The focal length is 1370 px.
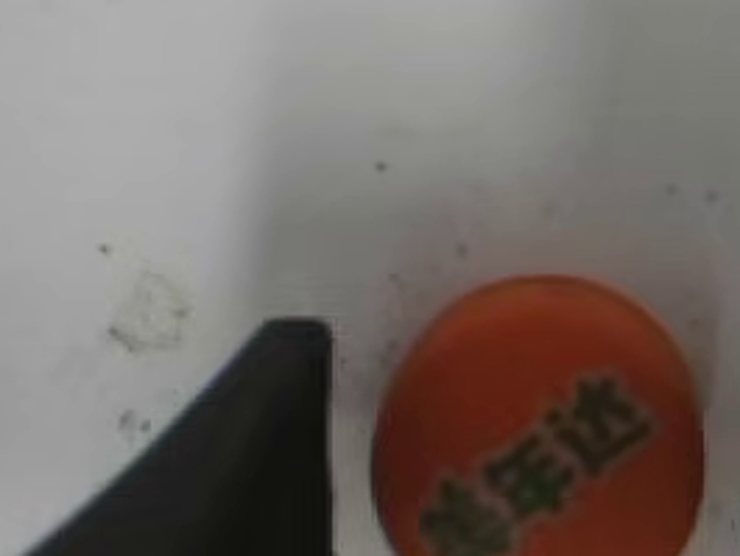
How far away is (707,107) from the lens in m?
0.123

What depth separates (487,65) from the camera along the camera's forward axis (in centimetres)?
12.6

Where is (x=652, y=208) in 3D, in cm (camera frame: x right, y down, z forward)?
(2.6, -0.6, 12.6)

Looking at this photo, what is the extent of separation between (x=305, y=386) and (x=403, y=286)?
0.024m

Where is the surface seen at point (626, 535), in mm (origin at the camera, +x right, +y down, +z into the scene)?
(20, 20, 108)

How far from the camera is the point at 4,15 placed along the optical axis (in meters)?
0.135

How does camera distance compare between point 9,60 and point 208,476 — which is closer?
point 208,476

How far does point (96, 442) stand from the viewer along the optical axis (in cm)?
14.0

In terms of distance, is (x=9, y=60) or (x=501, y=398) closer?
(x=501, y=398)

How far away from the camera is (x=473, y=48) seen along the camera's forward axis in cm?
12.6

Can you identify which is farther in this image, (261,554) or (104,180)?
(104,180)

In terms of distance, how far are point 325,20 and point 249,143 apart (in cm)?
1.4

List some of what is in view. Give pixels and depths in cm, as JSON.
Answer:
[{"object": "orange cap", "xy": [540, 451], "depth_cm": 10.9}]

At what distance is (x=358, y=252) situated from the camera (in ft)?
0.433

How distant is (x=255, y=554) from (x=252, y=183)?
45 millimetres

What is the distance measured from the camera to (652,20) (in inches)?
4.83

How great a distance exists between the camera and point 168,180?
0.441 feet
